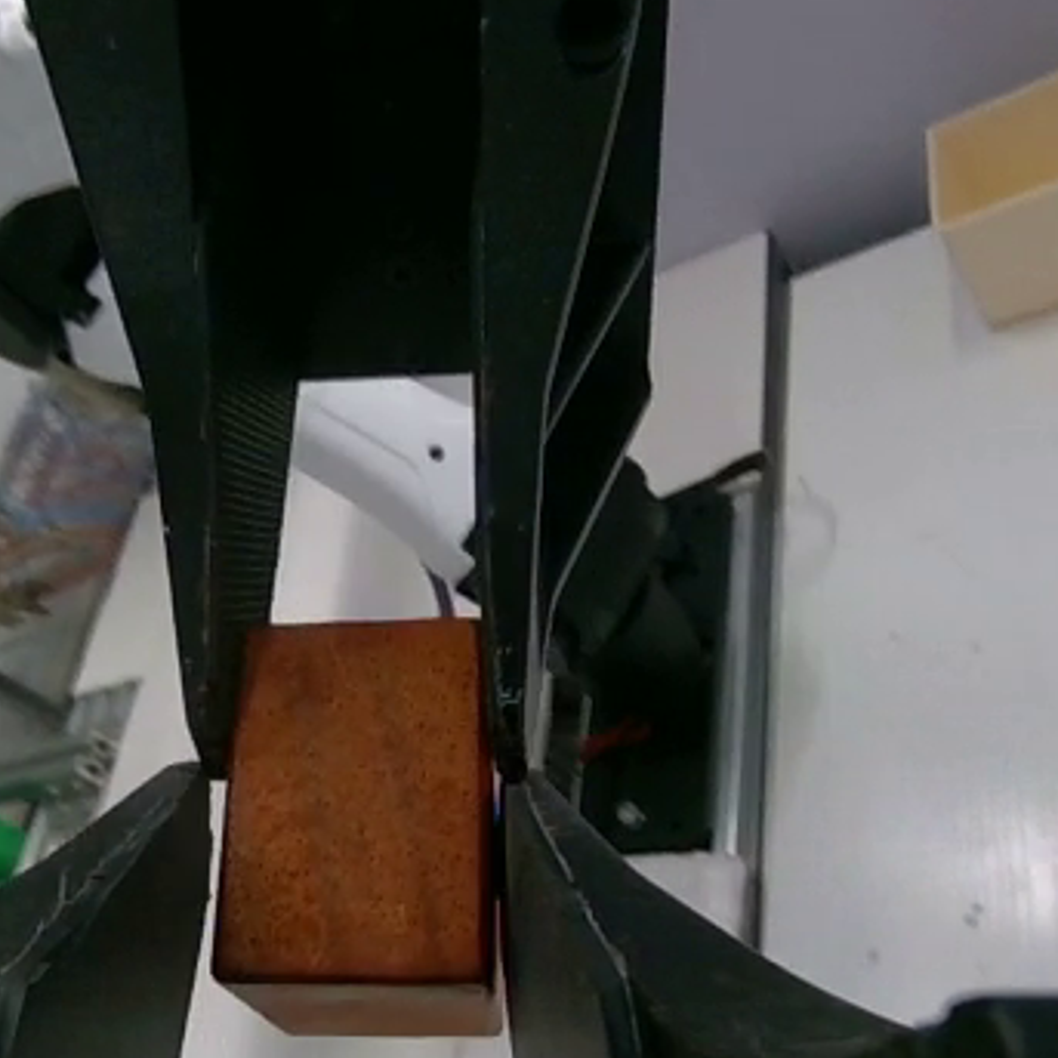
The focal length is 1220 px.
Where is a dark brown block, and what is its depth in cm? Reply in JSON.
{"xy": [353, 933], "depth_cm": 12.5}
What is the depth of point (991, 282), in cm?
56.2
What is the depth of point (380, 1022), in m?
0.140
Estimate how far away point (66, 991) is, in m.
0.087
